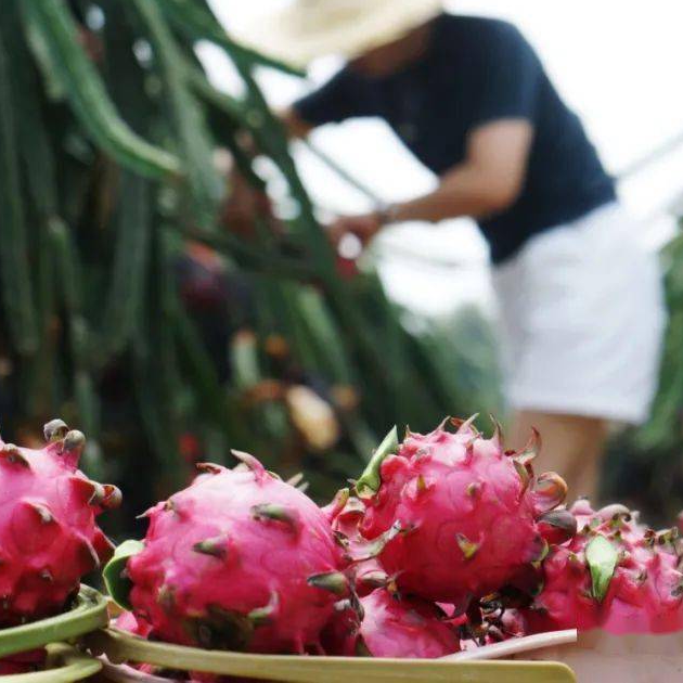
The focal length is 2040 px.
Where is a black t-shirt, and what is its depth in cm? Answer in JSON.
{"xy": [467, 103], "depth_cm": 363.7}
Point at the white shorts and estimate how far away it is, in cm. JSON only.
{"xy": [582, 319], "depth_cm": 370.5}
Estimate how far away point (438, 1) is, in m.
3.656
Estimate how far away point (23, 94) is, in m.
3.016
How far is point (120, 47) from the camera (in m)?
3.161
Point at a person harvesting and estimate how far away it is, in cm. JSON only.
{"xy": [486, 180], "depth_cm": 350.6}
